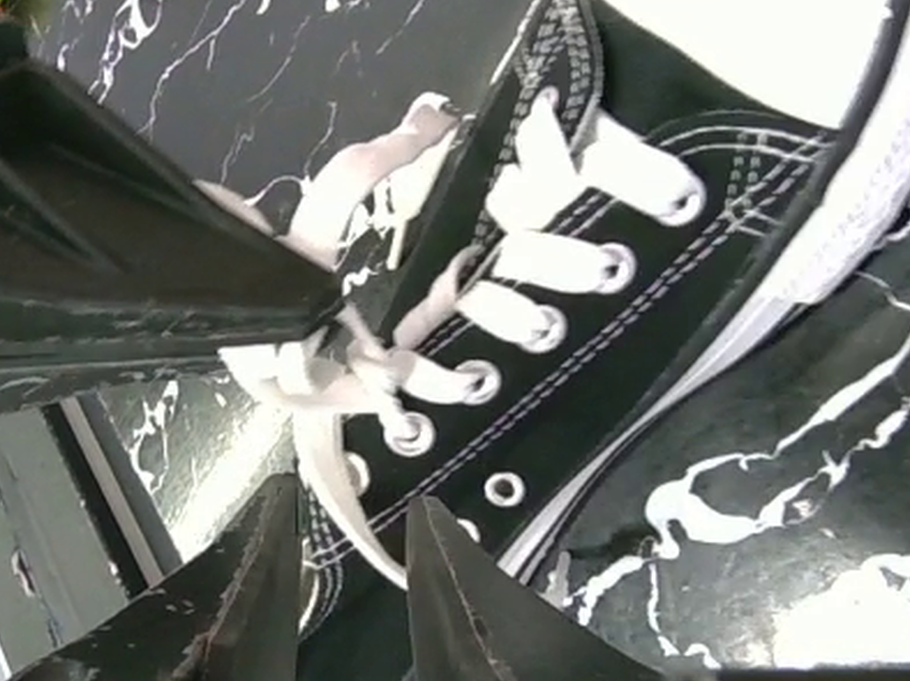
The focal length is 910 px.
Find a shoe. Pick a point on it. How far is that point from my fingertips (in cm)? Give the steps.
Where the fingertips would meet: at (344, 513), depth ≈ 14.9 cm
Shoe: at (707, 125), depth ≈ 15.8 cm
Ahead = object depth - fingertip depth = 15.8 - 14.9 = 0.9 cm
Right of the fingertips ≈ 6.4 cm
Down from the fingertips ≈ -6.7 cm
Distance = √(ahead² + right² + down²) = √(0.9² + 6.4² + (-6.7)²) = 9.3 cm
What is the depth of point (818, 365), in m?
0.191
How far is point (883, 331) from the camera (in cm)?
18.3
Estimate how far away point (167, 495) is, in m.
0.363
